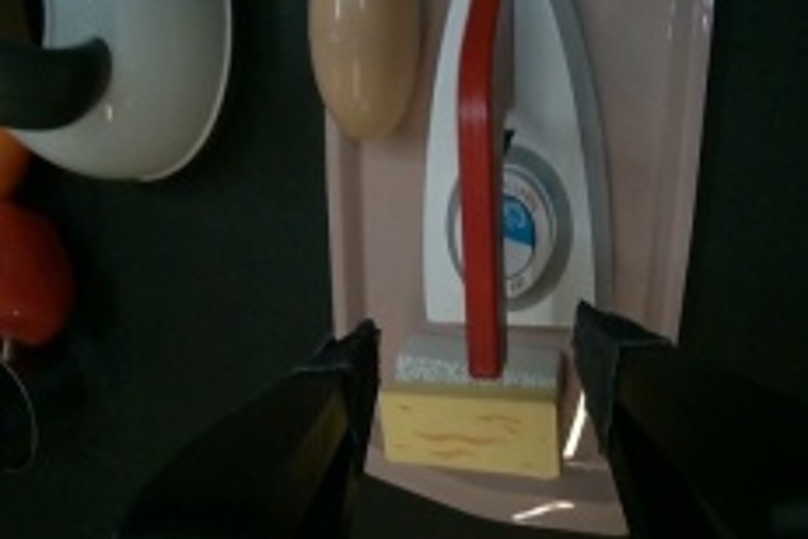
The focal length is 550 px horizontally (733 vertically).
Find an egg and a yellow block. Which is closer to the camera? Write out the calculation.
Egg: at (365, 22), depth ~ 19.5 cm
Yellow block: at (477, 428), depth ~ 22.2 cm
Compare the depths: 19.5 < 22.2
Closer to the camera: egg
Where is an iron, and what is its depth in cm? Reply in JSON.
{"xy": [491, 162], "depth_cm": 15.2}
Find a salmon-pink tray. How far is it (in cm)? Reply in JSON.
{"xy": [666, 40], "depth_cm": 20.1}
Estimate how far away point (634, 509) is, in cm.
11.4
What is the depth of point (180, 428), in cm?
31.7
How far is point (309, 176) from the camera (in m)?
0.259
